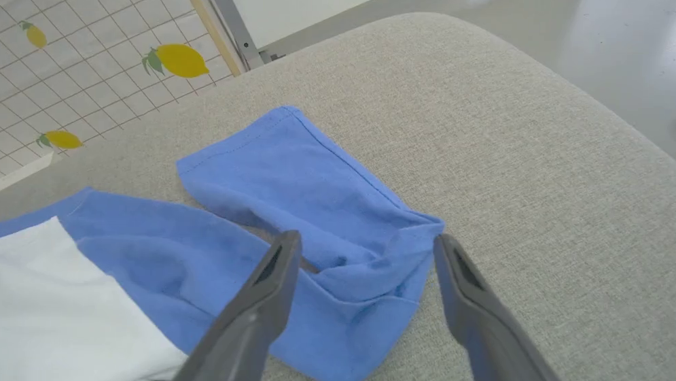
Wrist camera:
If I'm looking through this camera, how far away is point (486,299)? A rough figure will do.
It's 3 inches away.
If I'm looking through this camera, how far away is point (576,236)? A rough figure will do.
It's 7 inches away.
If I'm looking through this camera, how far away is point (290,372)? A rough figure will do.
It's 6 inches away.
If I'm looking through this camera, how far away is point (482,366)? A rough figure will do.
It's 3 inches away.
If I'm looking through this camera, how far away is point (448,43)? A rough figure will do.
It's 12 inches away.
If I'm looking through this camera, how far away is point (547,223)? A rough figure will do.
It's 7 inches away.
